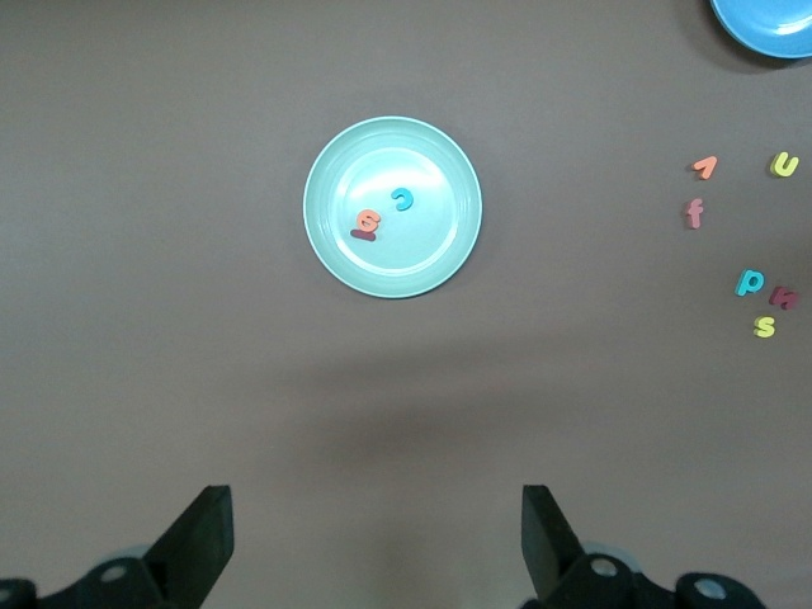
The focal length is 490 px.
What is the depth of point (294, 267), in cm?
57.8
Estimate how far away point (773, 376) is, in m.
0.595
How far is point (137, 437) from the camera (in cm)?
60.9
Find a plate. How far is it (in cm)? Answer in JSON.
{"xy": [393, 196], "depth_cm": 55.8}
